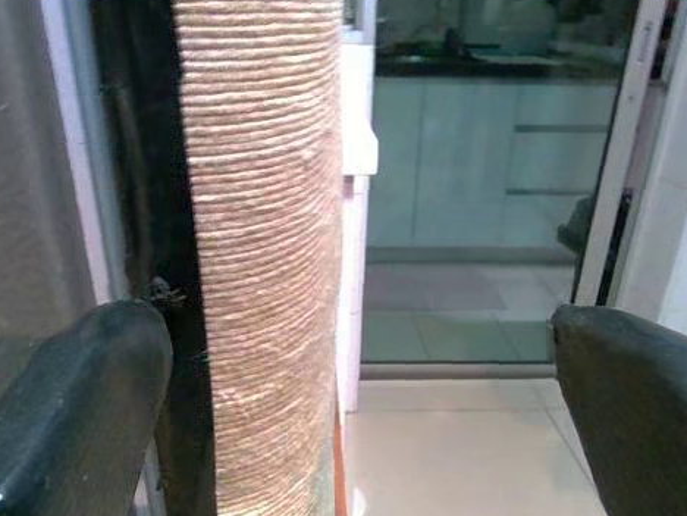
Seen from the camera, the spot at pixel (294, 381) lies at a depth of 0.10m.
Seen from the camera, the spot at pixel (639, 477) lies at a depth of 0.08m.
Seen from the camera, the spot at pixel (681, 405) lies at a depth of 0.07m.
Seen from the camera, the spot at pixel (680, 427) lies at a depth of 0.07m.
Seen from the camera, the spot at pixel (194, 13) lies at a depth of 0.08m.
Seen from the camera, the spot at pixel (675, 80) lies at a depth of 1.27m.
